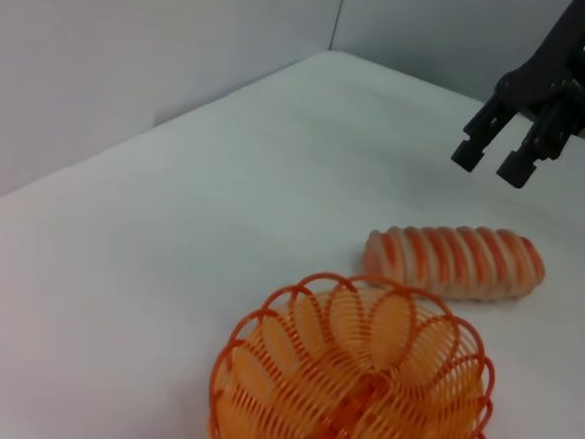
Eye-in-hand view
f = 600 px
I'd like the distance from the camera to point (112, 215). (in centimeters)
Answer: 48.8 centimeters
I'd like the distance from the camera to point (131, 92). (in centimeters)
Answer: 54.6 centimeters
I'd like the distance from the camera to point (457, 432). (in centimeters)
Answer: 35.4 centimeters
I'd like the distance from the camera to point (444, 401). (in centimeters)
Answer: 37.1 centimeters
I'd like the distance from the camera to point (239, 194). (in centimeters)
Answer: 54.1 centimeters
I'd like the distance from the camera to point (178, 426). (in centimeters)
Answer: 34.7 centimeters
